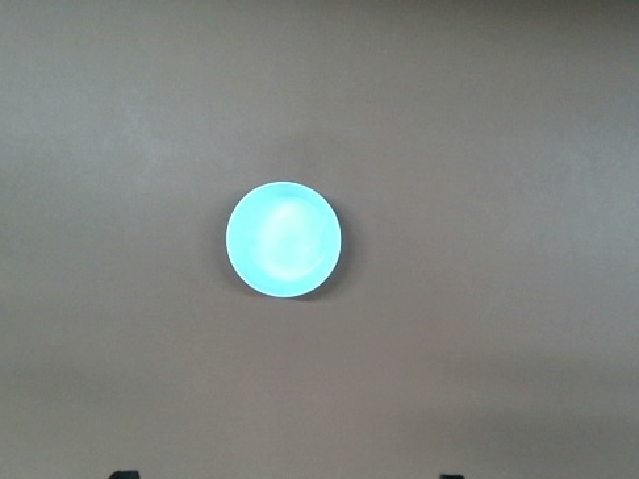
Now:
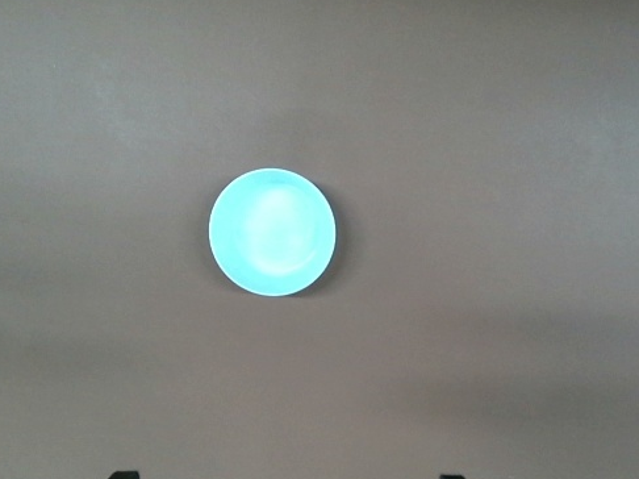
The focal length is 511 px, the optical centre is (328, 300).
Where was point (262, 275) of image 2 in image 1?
[272, 279]
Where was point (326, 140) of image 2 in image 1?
[333, 157]
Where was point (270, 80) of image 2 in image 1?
[283, 105]
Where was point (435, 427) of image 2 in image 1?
[432, 424]
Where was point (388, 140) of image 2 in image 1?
[388, 158]
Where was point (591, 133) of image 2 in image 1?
[570, 153]
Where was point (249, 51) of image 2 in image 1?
[264, 79]
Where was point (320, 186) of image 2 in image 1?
[327, 198]
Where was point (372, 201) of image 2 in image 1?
[374, 213]
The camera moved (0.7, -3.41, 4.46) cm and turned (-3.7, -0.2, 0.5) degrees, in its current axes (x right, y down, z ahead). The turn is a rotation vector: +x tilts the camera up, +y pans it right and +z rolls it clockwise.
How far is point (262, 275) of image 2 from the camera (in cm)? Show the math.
In image 1: (272, 279)
Lens distortion: small
With the camera's turn undone = (272, 279) rotated by (3.7, 0.2, -0.5) degrees = (273, 246)
Parallax in y = 246 - 275 = -29 px
Pixels from centre = 246 - 300 = -54 px
Depth = (focal length * move down - pixels from centre * move ahead) / parallax = (511 * (-3.41) - (-54) * 4.46) / (-29) = (-1742.51 - (-240.84)) / (-29) = -1501.67 / (-29) = 51.8 cm
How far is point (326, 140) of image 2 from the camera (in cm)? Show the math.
In image 1: (333, 157)
Lens distortion: small
With the camera's turn undone = (333, 157) rotated by (3.7, 0.2, -0.5) degrees = (333, 121)
Parallax in y = 121 - 140 = -19 px
Pixels from centre = 121 - 300 = -179 px
Depth = (focal length * move down - pixels from centre * move ahead) / parallax = (511 * (-3.41) - (-179) * 4.46) / (-19) = (-1742.51 - (-798.34)) / (-19) = -944.17 / (-19) = 49.7 cm
